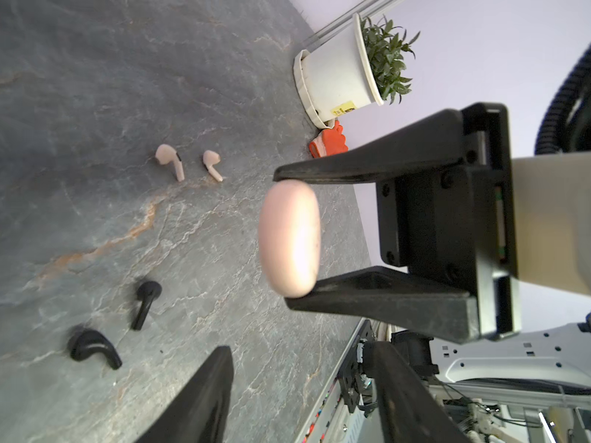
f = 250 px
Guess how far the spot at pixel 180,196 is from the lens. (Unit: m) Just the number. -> 0.23
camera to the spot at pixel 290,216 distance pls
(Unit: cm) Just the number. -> 9
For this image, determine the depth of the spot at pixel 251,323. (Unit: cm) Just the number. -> 28
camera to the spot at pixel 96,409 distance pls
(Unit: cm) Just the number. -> 16
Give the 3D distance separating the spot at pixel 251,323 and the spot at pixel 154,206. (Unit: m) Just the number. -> 0.15
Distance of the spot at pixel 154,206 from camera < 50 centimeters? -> Yes.
